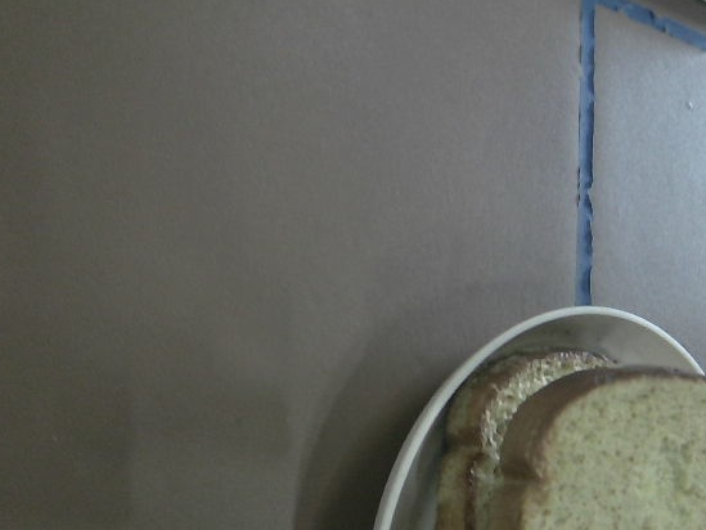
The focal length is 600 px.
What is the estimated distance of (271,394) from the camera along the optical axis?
20.2 cm

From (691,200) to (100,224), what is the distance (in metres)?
0.29

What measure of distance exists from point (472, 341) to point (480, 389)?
1.32 inches

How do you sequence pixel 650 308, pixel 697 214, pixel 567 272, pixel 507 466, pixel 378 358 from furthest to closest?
pixel 697 214
pixel 650 308
pixel 567 272
pixel 378 358
pixel 507 466

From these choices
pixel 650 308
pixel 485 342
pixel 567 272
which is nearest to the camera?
pixel 485 342

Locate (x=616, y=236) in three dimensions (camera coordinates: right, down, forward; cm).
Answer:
(12.7, -1.4, 28.7)

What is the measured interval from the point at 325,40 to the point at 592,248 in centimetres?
15.4

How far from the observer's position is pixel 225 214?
20.0 cm

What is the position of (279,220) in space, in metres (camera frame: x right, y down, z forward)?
(-0.025, -0.015, 0.209)

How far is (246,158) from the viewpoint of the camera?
0.20 metres

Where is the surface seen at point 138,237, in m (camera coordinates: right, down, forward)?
(-0.067, -0.009, 0.187)

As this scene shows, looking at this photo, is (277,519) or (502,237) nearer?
(277,519)

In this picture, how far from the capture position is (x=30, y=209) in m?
0.17

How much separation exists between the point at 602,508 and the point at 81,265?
0.18 meters

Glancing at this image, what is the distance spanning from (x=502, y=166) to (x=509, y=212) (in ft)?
0.07

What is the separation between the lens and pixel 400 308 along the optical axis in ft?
0.75

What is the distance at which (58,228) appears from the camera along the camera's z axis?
0.580 ft

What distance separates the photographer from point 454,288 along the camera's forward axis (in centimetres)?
24.0

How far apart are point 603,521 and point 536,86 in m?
0.18

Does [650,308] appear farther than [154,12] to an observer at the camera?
Yes

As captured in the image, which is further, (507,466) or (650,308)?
(650,308)

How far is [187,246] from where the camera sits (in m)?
0.19

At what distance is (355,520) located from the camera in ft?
0.70
